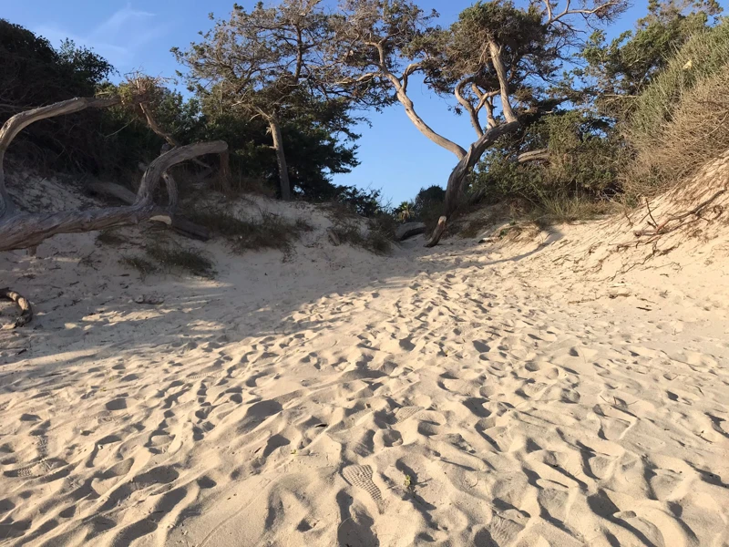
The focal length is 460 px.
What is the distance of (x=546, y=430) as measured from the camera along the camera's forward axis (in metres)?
2.90

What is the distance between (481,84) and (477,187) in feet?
10.4

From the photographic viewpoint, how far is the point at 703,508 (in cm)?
214

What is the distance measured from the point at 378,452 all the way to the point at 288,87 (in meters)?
11.4

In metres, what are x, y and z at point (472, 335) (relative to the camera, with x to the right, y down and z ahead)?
(1.16, 0.67, 4.95)

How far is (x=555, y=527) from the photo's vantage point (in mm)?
2066

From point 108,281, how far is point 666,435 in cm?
719

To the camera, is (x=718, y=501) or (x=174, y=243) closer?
(x=718, y=501)

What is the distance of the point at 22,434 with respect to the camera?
314 centimetres

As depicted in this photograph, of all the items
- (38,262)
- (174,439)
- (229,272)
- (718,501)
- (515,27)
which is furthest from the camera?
(515,27)

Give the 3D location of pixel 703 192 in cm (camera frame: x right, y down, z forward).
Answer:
(496, -118, 675)

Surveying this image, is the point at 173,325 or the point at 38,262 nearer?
the point at 173,325

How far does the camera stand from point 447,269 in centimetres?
870

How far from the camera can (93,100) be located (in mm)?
6473

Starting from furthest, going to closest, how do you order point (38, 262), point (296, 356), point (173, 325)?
point (38, 262), point (173, 325), point (296, 356)

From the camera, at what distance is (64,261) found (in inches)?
280

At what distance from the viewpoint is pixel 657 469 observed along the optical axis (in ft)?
8.11

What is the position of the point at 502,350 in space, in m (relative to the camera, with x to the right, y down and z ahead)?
(1.33, 0.74, 4.45)

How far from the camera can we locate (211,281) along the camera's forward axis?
7648mm

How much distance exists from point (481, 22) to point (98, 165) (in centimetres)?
920

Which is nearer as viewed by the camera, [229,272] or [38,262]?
[38,262]

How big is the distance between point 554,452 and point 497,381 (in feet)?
3.48

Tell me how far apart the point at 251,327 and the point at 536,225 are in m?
6.53
